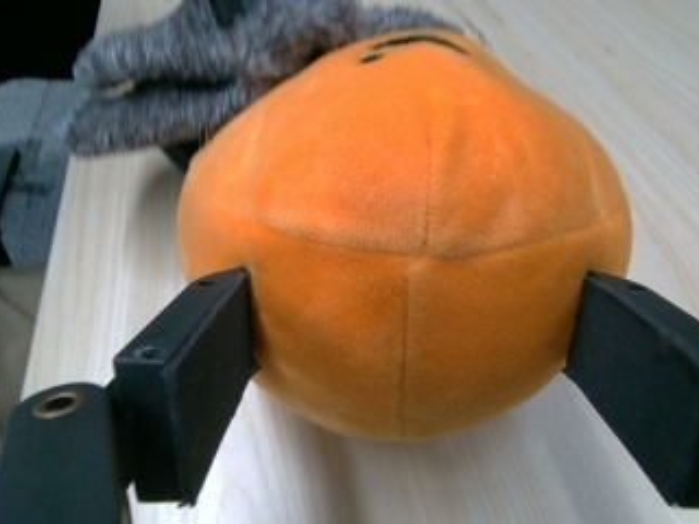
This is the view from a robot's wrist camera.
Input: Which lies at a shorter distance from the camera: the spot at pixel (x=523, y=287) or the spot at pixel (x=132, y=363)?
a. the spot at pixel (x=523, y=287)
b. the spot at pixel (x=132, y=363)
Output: b
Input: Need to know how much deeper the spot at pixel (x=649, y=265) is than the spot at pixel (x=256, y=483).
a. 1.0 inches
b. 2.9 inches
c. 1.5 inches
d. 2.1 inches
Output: d
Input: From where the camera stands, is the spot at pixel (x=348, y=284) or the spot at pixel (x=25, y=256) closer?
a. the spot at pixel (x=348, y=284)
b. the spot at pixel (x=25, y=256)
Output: a
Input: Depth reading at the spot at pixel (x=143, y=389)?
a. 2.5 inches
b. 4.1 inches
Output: a
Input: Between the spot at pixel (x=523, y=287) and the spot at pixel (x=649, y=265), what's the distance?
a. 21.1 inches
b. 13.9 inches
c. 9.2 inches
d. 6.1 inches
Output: d
